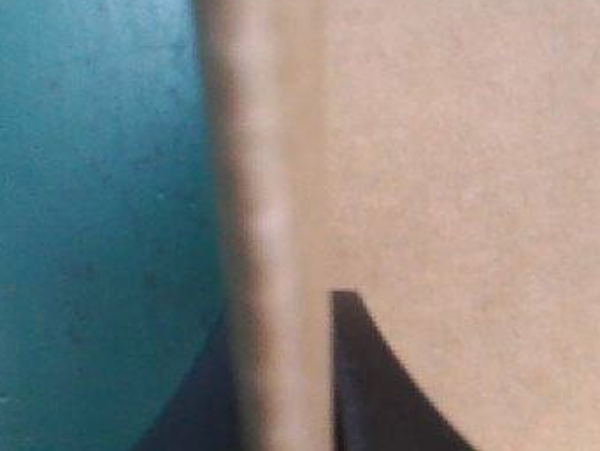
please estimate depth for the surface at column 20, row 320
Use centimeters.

27.0 centimeters.

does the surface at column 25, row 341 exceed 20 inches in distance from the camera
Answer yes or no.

no

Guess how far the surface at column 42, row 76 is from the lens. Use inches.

About 10.4 inches.

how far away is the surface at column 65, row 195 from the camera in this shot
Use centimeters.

Around 26.7 centimeters.

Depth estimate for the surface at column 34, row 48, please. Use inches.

10.4 inches, roughly.

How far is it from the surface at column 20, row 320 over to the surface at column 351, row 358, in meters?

roughly 0.195 meters

